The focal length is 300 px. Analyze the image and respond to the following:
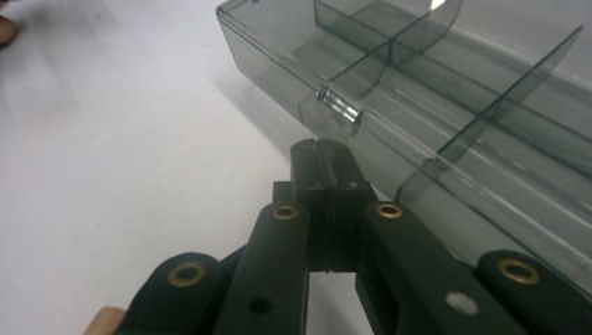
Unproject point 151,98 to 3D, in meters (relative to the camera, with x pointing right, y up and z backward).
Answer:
(-0.094, 0.045, -0.198)

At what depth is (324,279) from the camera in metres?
0.120

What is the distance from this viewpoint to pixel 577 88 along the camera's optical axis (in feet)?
0.486

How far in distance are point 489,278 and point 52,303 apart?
0.168m

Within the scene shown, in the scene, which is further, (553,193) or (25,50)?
(25,50)

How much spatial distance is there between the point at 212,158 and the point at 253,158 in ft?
0.075

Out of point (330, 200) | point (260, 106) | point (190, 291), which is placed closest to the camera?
point (190, 291)

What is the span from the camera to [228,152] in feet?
0.535

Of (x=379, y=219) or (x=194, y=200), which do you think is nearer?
(x=379, y=219)

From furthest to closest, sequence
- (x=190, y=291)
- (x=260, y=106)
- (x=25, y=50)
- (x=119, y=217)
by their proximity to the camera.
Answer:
(x=25, y=50) > (x=260, y=106) > (x=119, y=217) > (x=190, y=291)

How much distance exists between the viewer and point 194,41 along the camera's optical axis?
0.225 metres

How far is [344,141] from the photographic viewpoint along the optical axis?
0.371ft

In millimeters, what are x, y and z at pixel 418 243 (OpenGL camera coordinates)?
(25, -15, -61)

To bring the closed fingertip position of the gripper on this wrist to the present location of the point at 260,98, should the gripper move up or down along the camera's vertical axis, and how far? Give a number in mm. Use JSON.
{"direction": "up", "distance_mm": 48}

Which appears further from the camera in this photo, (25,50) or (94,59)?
(25,50)

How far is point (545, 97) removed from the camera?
0.490 ft

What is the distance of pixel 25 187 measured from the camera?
0.567ft

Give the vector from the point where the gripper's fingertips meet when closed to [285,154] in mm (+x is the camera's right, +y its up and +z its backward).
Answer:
(-14, 13, -44)

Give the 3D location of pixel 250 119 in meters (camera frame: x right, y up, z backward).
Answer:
(-0.026, 0.027, -0.173)

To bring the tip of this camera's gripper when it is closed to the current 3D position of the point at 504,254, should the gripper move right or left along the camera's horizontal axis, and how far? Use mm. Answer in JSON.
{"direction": "right", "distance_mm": 33}

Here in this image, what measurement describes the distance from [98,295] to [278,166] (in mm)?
99

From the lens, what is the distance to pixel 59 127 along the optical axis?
19.6 cm

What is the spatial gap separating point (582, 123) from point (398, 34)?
3.70 inches

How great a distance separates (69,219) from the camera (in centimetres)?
15.6

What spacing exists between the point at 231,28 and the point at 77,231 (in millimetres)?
127

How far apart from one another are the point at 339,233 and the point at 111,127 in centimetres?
17.2

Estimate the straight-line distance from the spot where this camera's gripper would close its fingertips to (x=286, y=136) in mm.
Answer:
57
